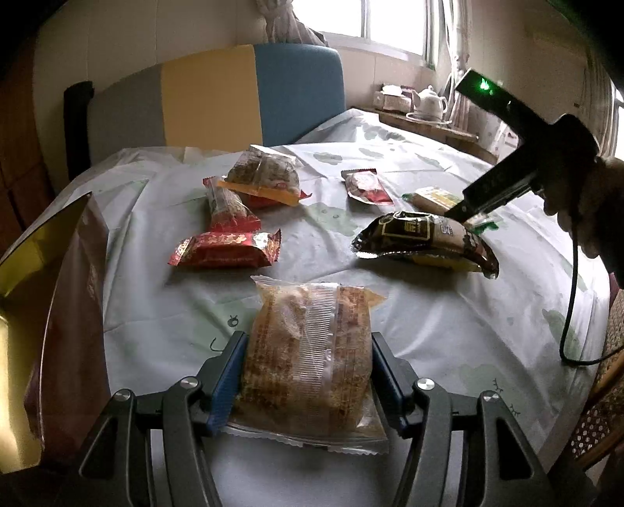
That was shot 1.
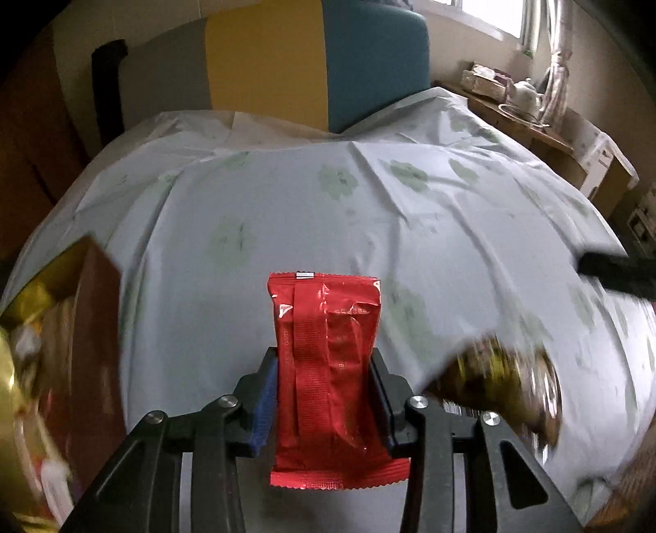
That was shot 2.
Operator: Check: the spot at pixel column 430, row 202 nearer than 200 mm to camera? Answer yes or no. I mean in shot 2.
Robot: No.
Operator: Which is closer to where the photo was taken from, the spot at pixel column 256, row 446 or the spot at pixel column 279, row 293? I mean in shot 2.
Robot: The spot at pixel column 256, row 446.
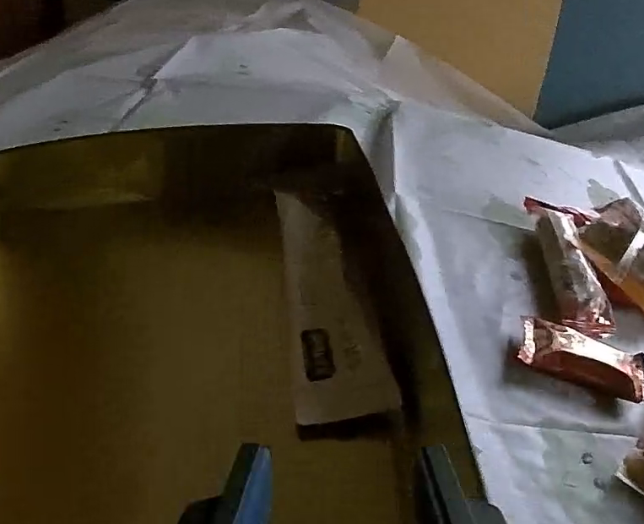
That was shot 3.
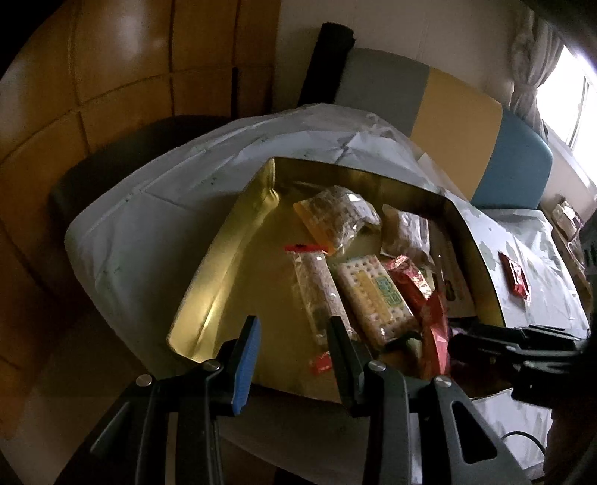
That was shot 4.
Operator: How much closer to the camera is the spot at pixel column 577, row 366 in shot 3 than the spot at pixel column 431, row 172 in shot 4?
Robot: 520 mm.
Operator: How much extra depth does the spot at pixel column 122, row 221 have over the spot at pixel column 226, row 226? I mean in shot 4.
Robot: 56 mm.
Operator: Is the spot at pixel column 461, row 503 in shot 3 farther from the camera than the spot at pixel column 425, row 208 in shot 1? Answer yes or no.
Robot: No.
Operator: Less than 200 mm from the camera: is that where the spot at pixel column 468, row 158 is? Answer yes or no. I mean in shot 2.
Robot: No.
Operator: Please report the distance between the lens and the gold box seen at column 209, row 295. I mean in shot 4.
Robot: 182 mm.
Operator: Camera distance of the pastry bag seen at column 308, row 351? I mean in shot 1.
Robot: 100 mm.
